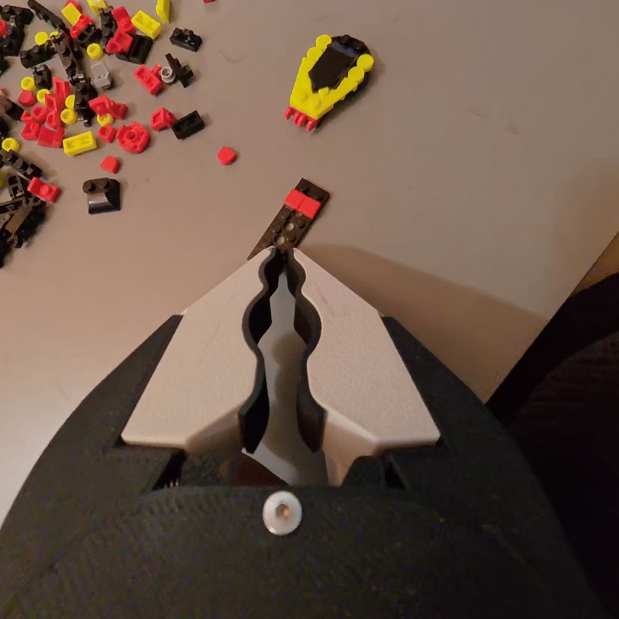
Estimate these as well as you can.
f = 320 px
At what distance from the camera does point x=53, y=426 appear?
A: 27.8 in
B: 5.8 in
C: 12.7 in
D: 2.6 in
B
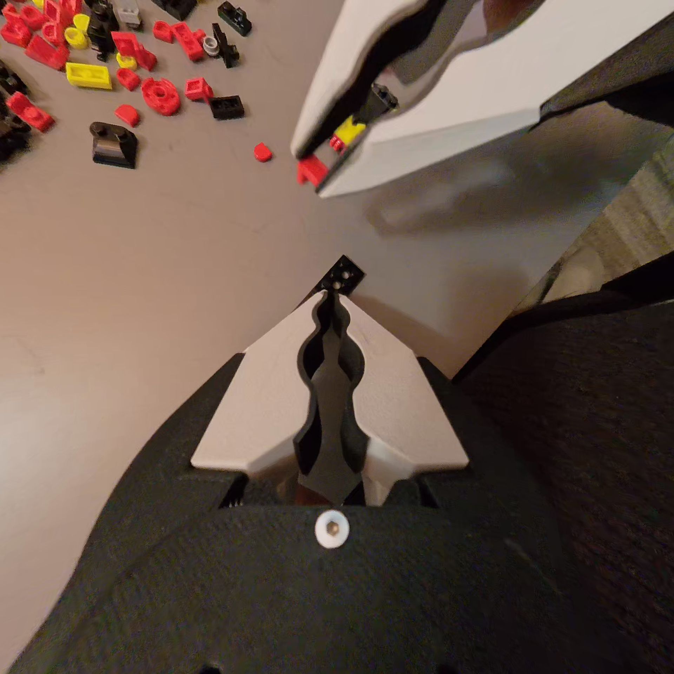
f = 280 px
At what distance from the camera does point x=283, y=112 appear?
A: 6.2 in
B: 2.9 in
A
